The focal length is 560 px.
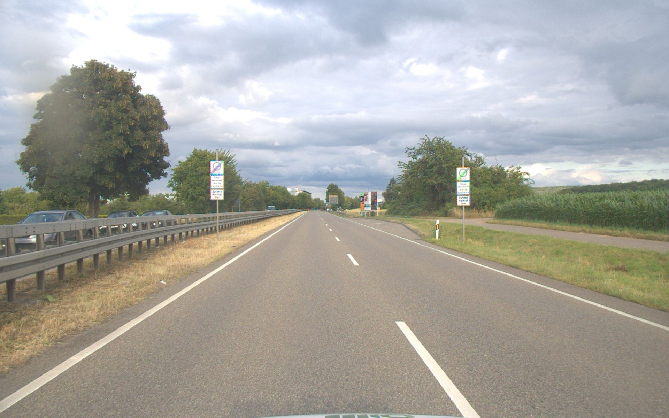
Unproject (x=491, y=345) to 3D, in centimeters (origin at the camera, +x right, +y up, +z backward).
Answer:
(174, -153, -646)

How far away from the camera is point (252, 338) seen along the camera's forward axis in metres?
6.70

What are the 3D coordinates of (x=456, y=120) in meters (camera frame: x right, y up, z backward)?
(5.35, 3.74, -25.72)

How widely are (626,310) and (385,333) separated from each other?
4312 mm

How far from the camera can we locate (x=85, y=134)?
44972mm

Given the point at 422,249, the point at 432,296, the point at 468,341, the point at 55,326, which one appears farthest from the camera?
the point at 422,249

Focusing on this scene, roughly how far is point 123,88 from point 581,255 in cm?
4044

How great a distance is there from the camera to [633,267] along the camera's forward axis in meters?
15.8

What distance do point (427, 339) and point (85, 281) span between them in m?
7.83

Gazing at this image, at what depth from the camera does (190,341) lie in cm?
649

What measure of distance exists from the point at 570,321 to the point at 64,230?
358 inches

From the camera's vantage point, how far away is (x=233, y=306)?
347 inches

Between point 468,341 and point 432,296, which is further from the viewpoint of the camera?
point 432,296

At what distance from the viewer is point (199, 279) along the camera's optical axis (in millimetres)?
12139

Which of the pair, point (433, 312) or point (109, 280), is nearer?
point (433, 312)

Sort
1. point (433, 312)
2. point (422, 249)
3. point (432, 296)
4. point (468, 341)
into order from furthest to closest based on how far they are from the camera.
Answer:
1. point (422, 249)
2. point (432, 296)
3. point (433, 312)
4. point (468, 341)

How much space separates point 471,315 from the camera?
8.24 metres

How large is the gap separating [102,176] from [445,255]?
36183 millimetres

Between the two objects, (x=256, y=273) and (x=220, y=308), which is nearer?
(x=220, y=308)

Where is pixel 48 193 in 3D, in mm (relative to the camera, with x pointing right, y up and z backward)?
(-22205, 903, -42926)

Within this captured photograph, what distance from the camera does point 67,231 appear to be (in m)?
11.0

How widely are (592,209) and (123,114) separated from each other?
35480mm

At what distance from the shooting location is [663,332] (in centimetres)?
725
